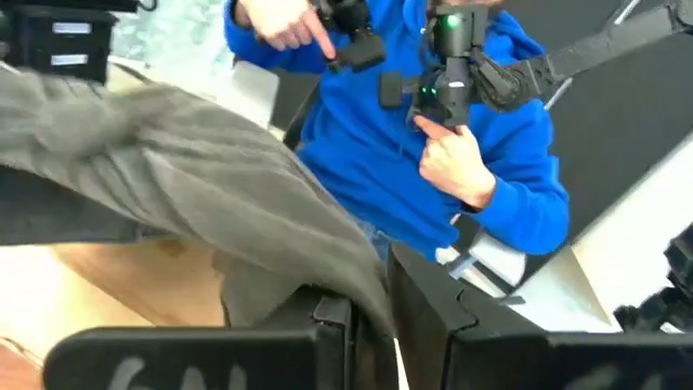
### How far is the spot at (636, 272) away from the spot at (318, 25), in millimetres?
2849 mm

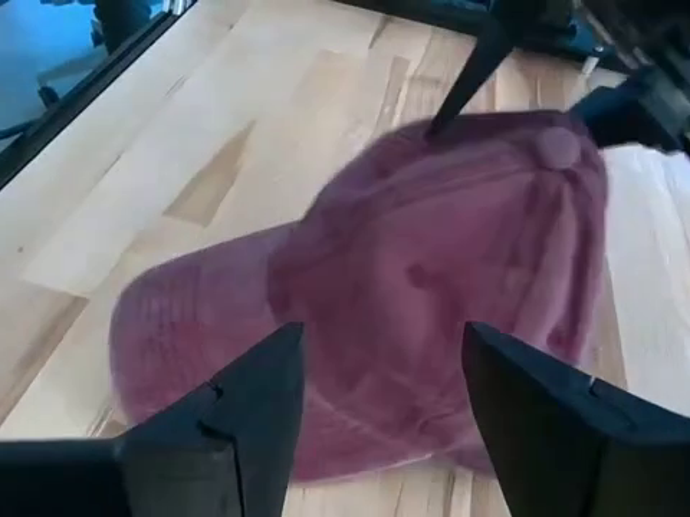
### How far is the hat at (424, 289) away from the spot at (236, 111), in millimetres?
263 mm

